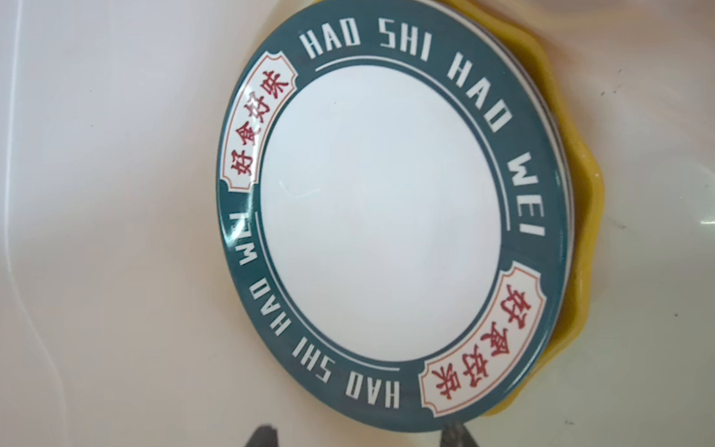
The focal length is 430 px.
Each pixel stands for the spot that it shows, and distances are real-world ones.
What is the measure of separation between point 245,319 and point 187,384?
0.049 meters

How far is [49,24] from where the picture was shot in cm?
16.4

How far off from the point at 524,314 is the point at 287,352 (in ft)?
0.429

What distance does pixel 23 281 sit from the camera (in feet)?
0.667

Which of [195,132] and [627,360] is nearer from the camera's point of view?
[627,360]

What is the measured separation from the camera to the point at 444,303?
19.4 cm

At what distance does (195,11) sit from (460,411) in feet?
0.671

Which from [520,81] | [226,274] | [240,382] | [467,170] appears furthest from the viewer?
[226,274]

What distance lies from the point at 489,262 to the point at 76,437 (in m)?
0.180

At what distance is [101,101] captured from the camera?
19.8 centimetres

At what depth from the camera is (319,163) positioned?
22.0 centimetres

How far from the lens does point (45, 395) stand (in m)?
0.184

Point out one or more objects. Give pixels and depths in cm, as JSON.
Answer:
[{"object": "lettered plate", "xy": [385, 228], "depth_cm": 20.8}, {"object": "yellow plate", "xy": [583, 247], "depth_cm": 15.7}]

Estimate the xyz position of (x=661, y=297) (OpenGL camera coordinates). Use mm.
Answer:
(119, -27, -169)

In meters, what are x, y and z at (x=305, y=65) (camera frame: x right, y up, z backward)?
(-0.025, 0.071, -0.202)

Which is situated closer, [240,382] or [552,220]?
[552,220]

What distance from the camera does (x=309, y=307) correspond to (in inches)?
9.37

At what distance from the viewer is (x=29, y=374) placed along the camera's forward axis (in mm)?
187
